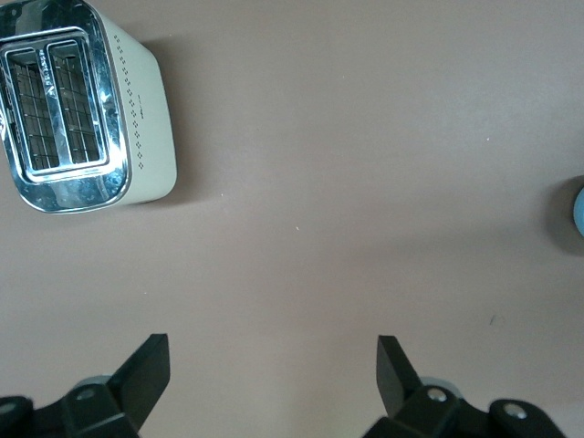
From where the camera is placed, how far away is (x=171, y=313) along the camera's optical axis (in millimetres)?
629

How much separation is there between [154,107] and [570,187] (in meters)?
0.666

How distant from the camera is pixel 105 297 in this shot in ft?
2.069

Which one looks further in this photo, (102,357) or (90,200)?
(102,357)

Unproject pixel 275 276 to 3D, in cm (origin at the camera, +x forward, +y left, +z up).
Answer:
(61.2, 3.4, -9.3)

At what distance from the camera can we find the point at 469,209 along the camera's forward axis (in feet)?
1.909

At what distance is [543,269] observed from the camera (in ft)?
1.934

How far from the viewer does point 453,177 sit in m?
0.576

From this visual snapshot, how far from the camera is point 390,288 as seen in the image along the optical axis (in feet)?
1.986

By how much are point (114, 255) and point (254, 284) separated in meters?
0.252

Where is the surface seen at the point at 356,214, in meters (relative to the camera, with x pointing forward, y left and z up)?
(0.591, -0.103, 0.013)

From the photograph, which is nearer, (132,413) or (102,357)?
(132,413)

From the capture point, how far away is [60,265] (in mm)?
626

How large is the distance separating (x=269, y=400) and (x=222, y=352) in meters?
0.124

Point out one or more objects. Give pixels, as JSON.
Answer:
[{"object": "blue bowl", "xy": [577, 208]}]

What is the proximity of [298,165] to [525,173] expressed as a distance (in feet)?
1.209

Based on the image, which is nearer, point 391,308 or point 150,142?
point 150,142

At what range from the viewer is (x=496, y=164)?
57.1 centimetres
